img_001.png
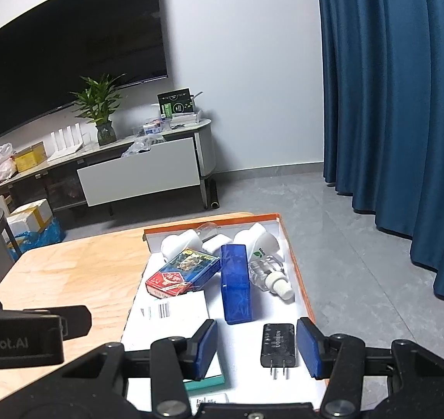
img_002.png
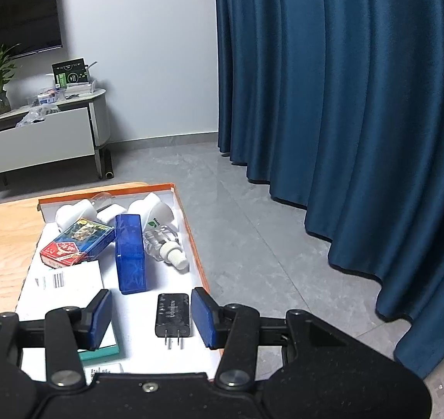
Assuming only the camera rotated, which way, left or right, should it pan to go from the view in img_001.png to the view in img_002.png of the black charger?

Right.

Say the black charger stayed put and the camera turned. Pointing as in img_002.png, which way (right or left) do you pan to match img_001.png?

Left.

